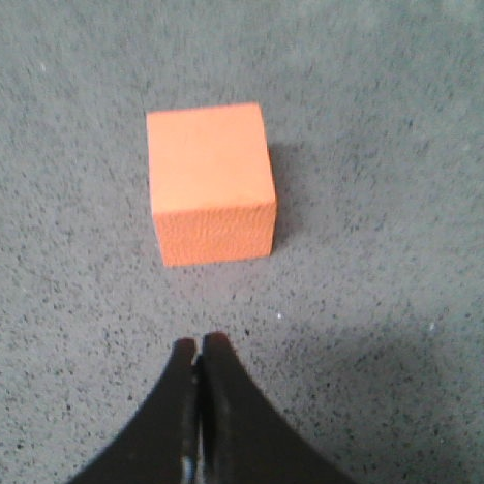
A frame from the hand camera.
**Along the line the hand is pointing, how far ahead of the fingertips does the orange block at x=210, y=183 lie?
(A) 137 mm
(B) 230 mm**
A

**Hey, is the hand aimed at the orange block at x=210, y=183 to within about 20 mm?
(A) Yes
(B) No**
A

